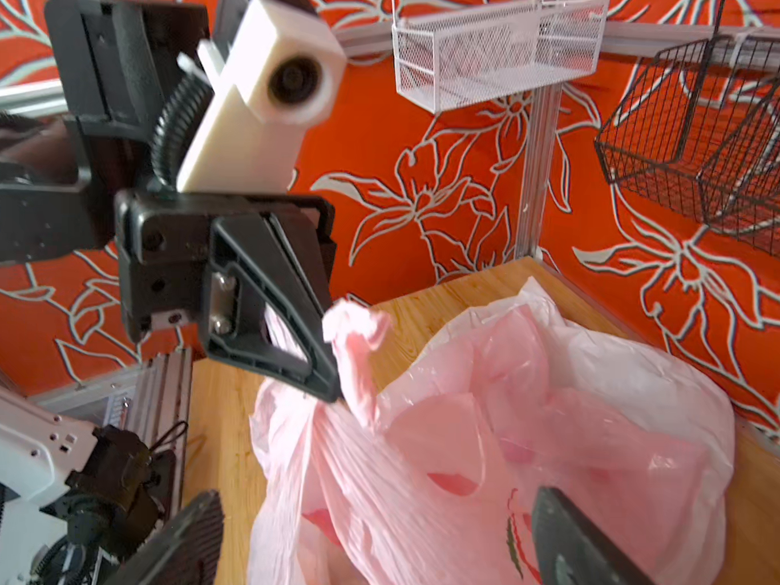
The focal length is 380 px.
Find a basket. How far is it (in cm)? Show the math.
Position in the image: (472, 54)
Edges: (394, 52), (604, 23)
Size in pixels = sqrt((604 - 394)**2 + (52 - 23)**2) = 212 px
Actual size ~ 27.9 cm
Depth = focal length * actual size / size in pixels = 380 * 27.9 / 212 = 50.0 cm
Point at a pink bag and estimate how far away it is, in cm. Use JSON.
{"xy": [529, 402], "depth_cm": 50.0}
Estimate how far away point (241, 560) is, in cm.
44.1
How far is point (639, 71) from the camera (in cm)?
53.6
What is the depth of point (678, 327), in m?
0.584
